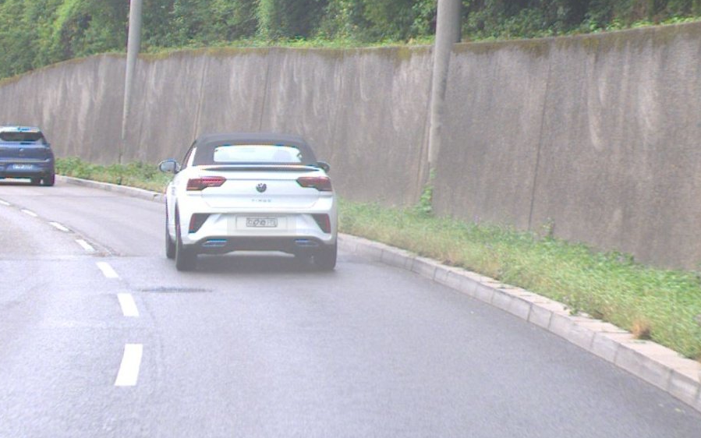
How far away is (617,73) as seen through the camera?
1112 inches

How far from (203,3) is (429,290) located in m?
47.8

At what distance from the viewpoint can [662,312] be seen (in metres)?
19.0

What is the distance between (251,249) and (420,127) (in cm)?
1175

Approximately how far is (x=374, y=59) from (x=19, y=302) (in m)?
22.1

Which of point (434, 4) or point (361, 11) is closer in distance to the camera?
point (434, 4)

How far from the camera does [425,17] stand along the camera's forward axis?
4587 centimetres

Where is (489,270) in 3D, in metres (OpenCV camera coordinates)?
(1.39, 0.51, 26.86)

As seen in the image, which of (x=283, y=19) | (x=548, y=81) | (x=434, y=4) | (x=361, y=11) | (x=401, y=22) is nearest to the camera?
(x=548, y=81)

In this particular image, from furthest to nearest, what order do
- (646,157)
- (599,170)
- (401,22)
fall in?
(401,22) → (599,170) → (646,157)

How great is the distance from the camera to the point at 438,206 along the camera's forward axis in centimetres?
3676

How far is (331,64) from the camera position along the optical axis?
49285 millimetres

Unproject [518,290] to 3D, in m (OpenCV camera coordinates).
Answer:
(1.50, 0.63, 23.94)

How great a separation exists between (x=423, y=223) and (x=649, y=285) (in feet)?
42.4

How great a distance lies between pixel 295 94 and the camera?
52.8m

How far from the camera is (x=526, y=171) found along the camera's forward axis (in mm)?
32609

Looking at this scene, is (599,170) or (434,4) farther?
(434,4)

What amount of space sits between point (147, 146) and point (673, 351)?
53.5 meters

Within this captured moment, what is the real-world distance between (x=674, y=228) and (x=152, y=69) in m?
47.4

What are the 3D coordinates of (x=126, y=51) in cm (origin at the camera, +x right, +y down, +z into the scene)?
(-633, -472, 7597)

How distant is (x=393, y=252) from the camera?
32.8 metres

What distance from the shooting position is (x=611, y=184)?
1084 inches

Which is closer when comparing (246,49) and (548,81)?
(548,81)
